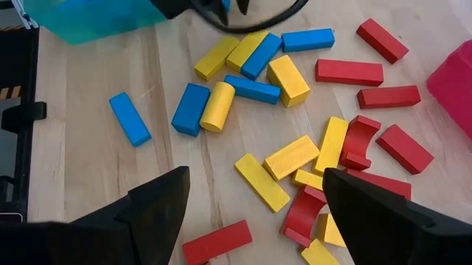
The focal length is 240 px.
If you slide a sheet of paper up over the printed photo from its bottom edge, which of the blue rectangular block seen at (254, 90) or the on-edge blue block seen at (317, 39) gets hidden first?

the blue rectangular block

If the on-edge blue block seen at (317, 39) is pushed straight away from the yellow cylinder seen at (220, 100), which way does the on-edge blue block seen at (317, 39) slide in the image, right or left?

right

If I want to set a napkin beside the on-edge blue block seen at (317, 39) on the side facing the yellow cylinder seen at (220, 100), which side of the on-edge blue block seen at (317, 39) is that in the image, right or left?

left

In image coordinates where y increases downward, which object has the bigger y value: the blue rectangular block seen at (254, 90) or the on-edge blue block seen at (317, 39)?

the blue rectangular block

